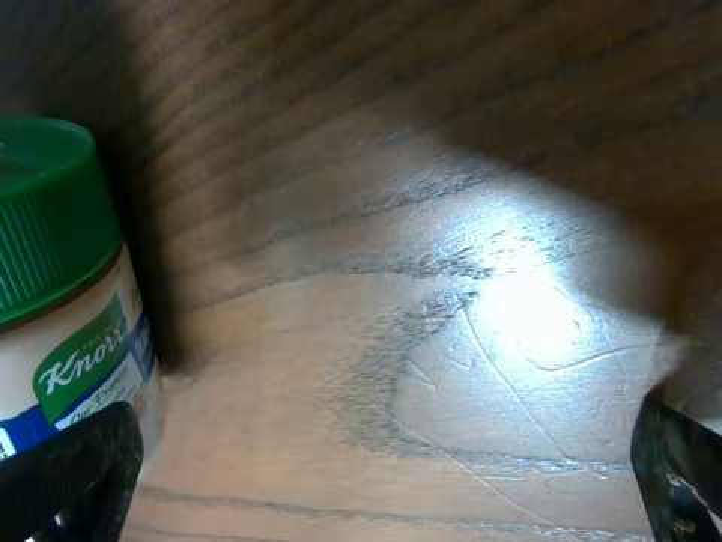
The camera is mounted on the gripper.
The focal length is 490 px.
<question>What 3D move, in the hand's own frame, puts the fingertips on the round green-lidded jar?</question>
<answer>Left by 62mm, up by 23mm, back by 0mm.</answer>
